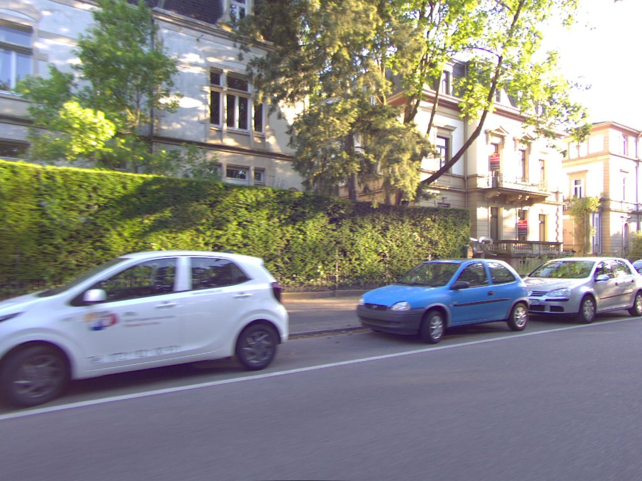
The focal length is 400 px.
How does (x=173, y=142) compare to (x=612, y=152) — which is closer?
(x=173, y=142)

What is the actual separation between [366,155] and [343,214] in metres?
2.01

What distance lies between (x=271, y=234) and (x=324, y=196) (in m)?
2.36

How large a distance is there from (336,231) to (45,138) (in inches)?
345

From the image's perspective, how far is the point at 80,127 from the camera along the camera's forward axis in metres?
10.00

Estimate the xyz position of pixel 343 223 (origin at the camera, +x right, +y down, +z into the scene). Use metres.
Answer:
(0.72, -0.55, 13.12)

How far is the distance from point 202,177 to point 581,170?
38.3 metres

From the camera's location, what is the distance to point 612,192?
1434 inches

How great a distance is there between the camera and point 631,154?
38.2 metres

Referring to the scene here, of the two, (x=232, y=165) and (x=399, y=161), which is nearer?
(x=399, y=161)

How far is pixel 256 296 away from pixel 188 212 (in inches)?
242

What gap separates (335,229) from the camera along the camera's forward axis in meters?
13.0

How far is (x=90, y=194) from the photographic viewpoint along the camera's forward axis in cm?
927

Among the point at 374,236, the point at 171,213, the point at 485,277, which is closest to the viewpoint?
the point at 485,277

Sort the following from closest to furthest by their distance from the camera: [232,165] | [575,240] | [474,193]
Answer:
[232,165]
[474,193]
[575,240]

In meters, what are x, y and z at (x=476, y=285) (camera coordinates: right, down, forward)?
(2.86, 0.81, 7.42)

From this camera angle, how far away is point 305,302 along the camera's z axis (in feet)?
32.4

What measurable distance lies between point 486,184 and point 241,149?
1552 centimetres

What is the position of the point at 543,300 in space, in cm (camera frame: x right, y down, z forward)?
(502, 130, 915)

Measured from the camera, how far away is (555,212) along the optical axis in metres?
31.2

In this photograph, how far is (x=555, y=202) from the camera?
3123cm

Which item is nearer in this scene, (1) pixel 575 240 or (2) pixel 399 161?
(2) pixel 399 161

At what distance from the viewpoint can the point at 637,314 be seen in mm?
9214
